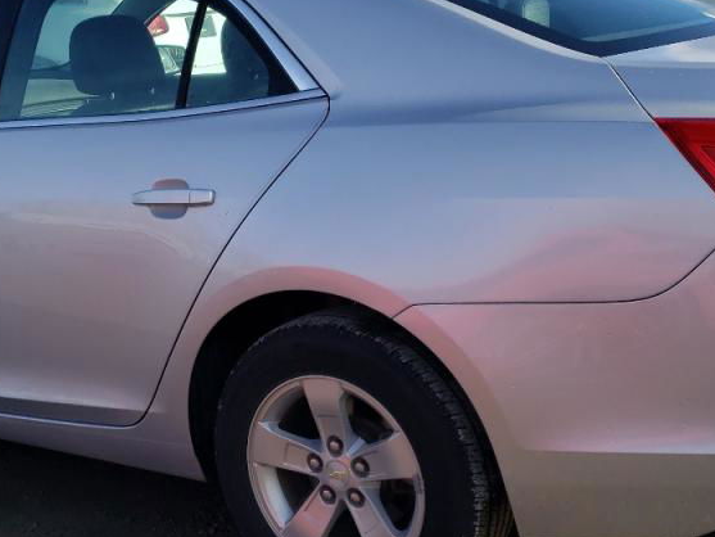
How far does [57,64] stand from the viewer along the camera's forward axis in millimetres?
3680

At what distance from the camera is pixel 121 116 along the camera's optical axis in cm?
347

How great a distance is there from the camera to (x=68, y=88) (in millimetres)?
3629

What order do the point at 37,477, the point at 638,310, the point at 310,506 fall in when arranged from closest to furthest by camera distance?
the point at 638,310
the point at 310,506
the point at 37,477

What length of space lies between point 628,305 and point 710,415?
0.88 ft

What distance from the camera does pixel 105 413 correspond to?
138 inches

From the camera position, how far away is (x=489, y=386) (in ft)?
9.16

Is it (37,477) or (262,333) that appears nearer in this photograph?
(262,333)

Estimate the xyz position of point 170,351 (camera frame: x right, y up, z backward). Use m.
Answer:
(-0.46, -0.20, -3.30)

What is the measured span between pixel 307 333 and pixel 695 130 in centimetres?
94

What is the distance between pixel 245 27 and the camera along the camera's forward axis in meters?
3.32

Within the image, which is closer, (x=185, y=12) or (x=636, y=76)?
(x=636, y=76)

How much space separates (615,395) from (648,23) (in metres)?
1.01

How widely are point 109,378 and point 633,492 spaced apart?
54.7 inches

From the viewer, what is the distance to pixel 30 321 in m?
3.55

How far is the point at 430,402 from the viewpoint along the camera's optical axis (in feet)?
9.38

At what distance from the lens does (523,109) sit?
2832 millimetres

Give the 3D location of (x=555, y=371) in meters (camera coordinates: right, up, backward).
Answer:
(0.39, -0.21, -2.73)

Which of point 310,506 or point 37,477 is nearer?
point 310,506

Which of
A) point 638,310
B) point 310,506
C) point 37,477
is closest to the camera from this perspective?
point 638,310

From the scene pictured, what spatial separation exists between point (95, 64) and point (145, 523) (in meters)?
1.31

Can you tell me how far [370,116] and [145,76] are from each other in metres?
0.76

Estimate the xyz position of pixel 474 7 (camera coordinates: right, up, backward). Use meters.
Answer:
(0.27, 0.60, -3.15)
